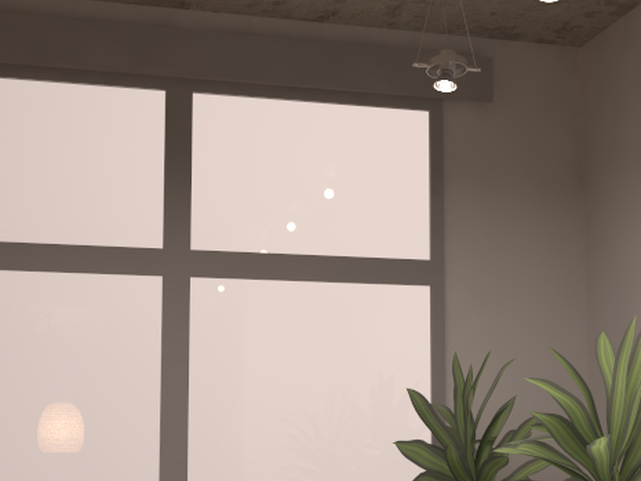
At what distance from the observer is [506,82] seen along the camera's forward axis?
4.88 m

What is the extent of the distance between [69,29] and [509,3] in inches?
62.8

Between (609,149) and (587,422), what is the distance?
1920 mm

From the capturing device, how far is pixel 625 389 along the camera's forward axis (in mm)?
3005

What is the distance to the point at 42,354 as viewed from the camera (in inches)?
169

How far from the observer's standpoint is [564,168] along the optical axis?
4.87 metres

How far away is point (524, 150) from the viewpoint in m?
4.85

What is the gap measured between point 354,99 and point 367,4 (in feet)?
1.20

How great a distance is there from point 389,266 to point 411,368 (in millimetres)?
397

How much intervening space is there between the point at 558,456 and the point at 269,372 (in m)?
1.62

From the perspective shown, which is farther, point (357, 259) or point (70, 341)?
point (357, 259)

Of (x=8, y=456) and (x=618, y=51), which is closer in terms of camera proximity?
(x=8, y=456)

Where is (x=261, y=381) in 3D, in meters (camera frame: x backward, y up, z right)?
(-4.44, -0.52, -0.22)

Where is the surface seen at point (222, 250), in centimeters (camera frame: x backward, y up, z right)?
(-450, -4, -36)

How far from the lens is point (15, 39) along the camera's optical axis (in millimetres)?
4411

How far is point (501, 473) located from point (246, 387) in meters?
1.04

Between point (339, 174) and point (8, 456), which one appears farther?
point (339, 174)

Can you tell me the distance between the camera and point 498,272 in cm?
474

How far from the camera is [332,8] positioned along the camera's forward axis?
4596 mm

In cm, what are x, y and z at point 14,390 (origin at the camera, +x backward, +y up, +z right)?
(-424, -52, -106)

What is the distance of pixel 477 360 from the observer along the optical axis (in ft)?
15.3
